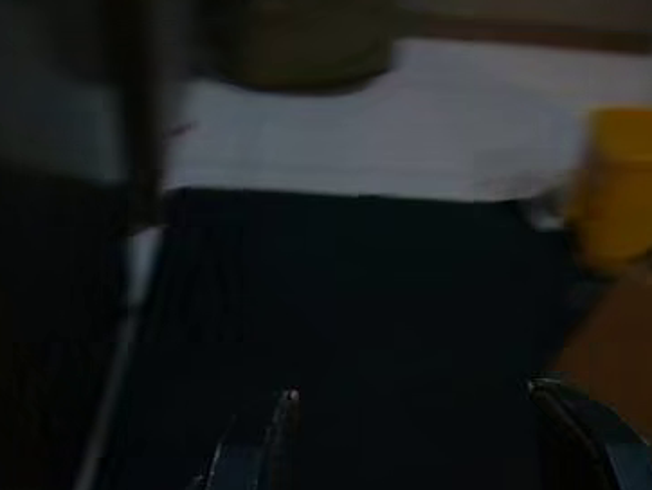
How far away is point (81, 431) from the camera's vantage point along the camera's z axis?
0.959 meters

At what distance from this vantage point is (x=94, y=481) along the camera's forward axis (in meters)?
0.903

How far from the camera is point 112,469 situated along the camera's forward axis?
91.1cm

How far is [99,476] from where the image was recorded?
2.971 ft
